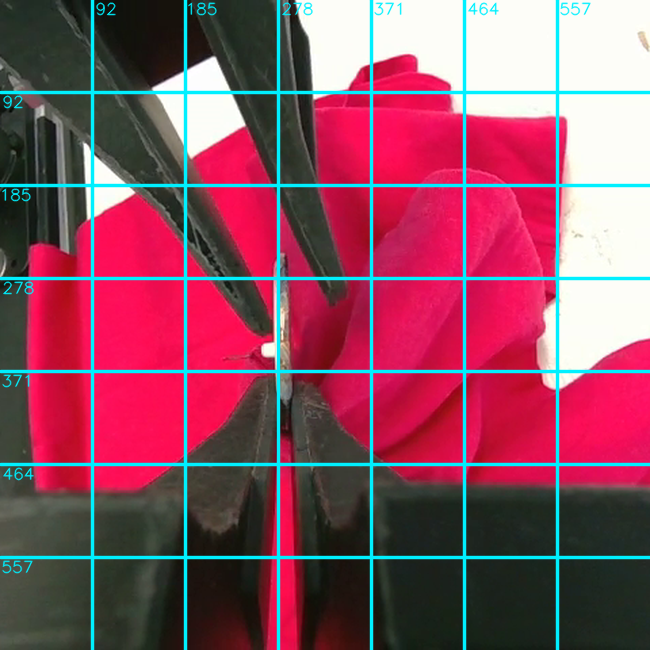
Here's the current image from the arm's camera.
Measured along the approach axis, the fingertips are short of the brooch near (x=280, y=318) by 0.5 centimeters.
